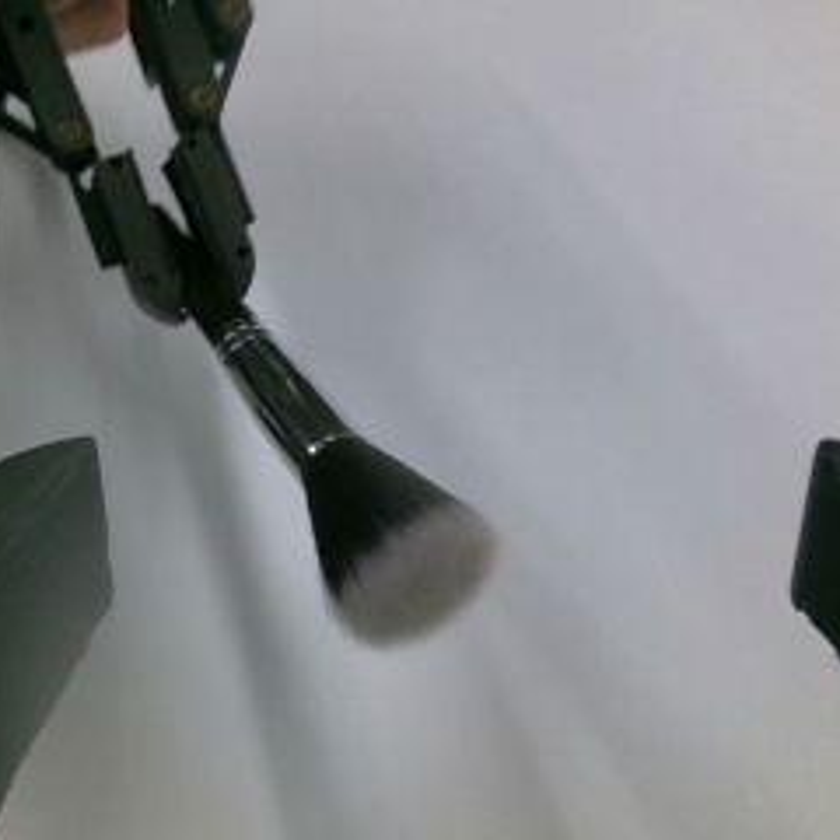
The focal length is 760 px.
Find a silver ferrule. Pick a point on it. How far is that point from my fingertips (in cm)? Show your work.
Where the fingertips would meet: at (443, 462), depth ≈ 11.2 cm
Silver ferrule: at (306, 428), depth ≈ 13.2 cm
Ahead = object depth - fingertip depth = 13.2 - 11.2 = 2.0 cm
Right of the fingertips ≈ -2.2 cm
Down from the fingertips ≈ -0.5 cm
Distance = √(ahead² + right² + down²) = √(2.0² + (-2.2)² + (-0.5)²) = 3.0 cm
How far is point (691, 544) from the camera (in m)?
0.206
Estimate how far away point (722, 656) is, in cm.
18.7
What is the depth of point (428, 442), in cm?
23.1
